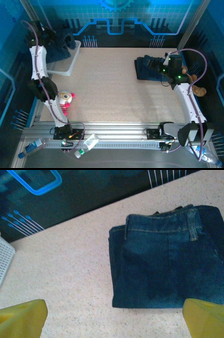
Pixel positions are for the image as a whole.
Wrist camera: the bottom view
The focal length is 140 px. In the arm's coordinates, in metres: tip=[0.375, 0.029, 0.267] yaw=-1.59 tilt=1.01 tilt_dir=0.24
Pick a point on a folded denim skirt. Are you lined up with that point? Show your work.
Folded denim skirt: at (168, 264)
Where the gripper would land if lowered vertically: (159, 322)
Gap right in the picture ≈ 0.043 m
Gap up in the picture ≈ 0.104 m
Picture right, in the arm's axes = (cos(yaw), sin(yaw)) = (cos(-1.59), sin(-1.59)) = (-0.019, -1.000)
Picture up, in the arm's axes = (-sin(yaw), cos(yaw)) = (1.000, -0.019)
Move = gap right × picture right + gap up × picture up = 0.043 × (-0.019, -1.000) + 0.104 × (1.000, -0.019) = (0.103, -0.045) m
Target = tip + move = (0.375, 0.029) + (0.103, -0.045) = (0.478, -0.016) m
Distance to move = √(0.103² + (-0.045)²) = 0.112 m
Lined up (within 0.02 m)? 0.112 ≥ 0.02, so no
